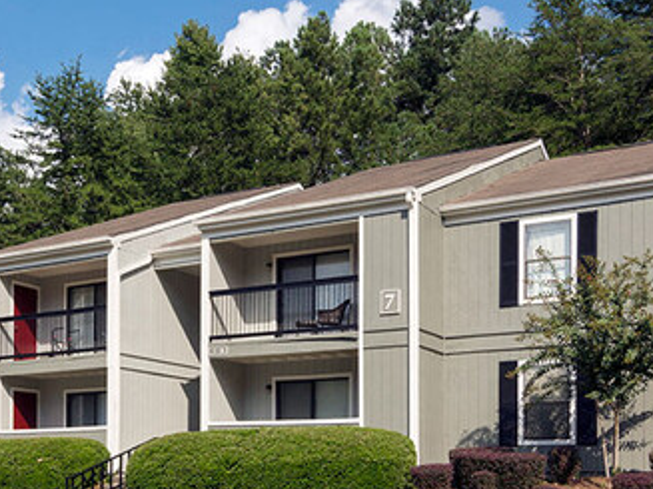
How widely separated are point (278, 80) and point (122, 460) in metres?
27.7

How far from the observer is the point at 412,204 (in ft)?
65.7

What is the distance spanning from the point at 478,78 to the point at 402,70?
50.2ft

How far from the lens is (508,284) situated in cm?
2044

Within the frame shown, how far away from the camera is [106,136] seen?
44.3m

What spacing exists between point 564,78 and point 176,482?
25944mm

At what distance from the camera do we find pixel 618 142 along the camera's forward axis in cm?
3896

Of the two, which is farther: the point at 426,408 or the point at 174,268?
the point at 174,268

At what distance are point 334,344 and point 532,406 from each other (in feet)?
12.7

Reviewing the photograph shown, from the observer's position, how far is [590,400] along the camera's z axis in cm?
1911

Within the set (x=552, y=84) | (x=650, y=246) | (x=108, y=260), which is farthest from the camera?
(x=552, y=84)

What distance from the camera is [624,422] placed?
1903 centimetres

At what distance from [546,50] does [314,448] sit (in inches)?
1015

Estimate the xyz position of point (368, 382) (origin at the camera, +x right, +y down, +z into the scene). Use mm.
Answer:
(785, 2610, 19986)

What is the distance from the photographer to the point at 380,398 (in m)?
19.8

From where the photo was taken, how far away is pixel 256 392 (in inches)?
914

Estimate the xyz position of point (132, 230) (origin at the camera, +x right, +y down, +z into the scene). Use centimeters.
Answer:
(-459, -34, 2465)

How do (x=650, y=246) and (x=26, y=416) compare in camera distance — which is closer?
(x=650, y=246)

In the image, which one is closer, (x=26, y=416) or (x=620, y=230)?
(x=620, y=230)

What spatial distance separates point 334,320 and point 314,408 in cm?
268

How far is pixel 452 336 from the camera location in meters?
20.9

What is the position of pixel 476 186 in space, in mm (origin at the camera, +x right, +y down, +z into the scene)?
(3156, -1223, 22786)

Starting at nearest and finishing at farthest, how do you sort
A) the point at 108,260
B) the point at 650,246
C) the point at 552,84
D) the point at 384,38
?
the point at 650,246 < the point at 108,260 < the point at 552,84 < the point at 384,38
